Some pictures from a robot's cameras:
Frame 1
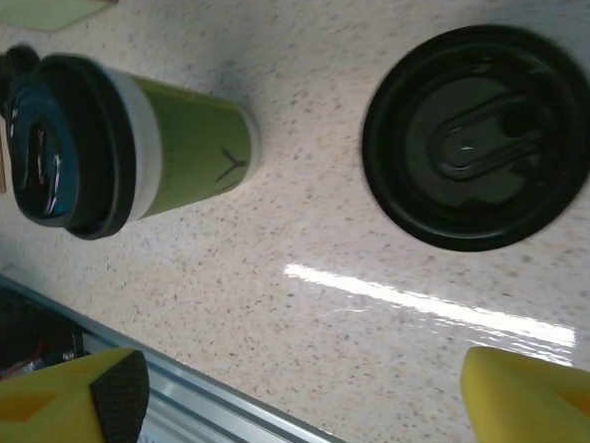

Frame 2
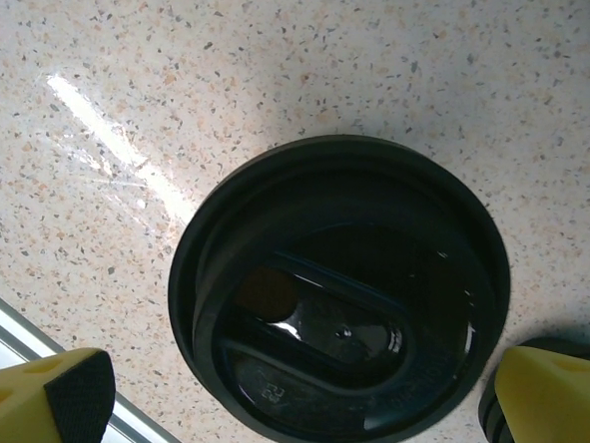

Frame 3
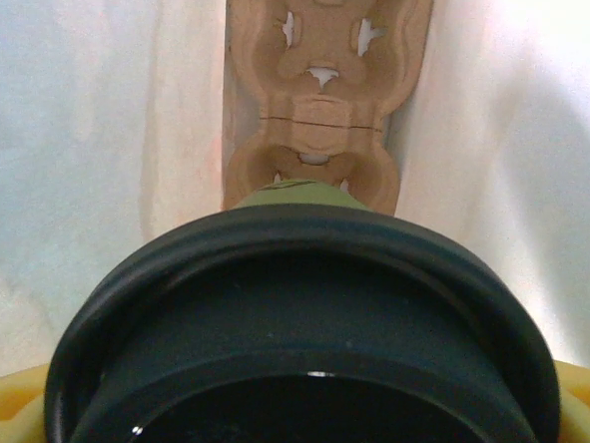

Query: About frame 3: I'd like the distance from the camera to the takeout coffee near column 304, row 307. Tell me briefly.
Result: 5.9 centimeters from the camera.
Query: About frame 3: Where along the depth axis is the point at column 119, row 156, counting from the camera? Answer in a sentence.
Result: The point at column 119, row 156 sits about 27.0 centimeters away.
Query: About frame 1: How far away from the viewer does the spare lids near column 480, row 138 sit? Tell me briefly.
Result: Estimated at 16.9 centimeters.
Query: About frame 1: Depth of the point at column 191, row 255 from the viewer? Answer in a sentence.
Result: The camera is 32.6 centimeters from the point at column 191, row 255.
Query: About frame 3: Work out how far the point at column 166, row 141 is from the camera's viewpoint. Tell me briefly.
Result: Somewhere near 26.4 centimeters.
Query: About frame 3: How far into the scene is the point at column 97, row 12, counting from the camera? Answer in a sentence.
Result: I'd estimate 24.1 centimeters.
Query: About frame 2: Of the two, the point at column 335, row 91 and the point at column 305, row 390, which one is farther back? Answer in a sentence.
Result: It would be the point at column 335, row 91.
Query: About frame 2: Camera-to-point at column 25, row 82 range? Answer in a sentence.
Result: I'd estimate 18.6 centimeters.
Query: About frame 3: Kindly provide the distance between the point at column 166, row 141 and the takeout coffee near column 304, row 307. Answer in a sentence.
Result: It's about 23.3 centimeters.
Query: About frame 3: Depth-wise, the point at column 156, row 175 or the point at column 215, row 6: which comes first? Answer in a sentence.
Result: The closer one is the point at column 215, row 6.
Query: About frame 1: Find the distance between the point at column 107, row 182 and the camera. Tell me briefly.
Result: Looks like 17.3 centimeters.
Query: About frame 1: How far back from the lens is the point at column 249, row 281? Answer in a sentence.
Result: It's 29.6 centimeters away.
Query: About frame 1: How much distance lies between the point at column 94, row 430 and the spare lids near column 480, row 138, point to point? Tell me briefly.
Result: About 17.0 centimeters apart.
